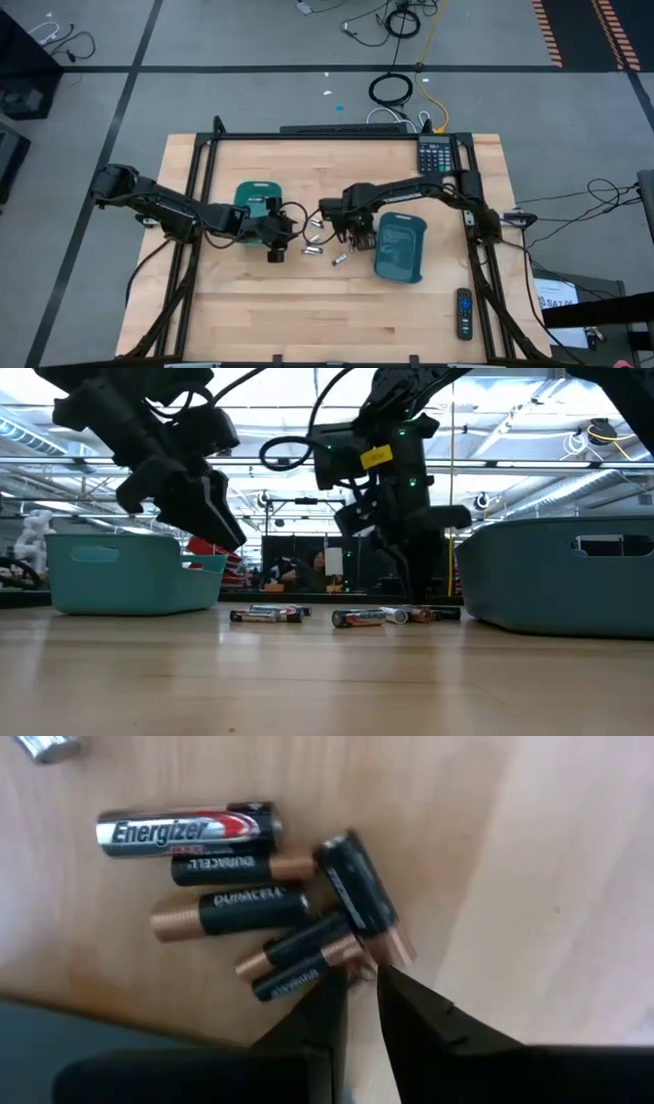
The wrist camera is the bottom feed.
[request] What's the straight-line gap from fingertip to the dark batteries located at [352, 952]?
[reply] ~0.009 metres
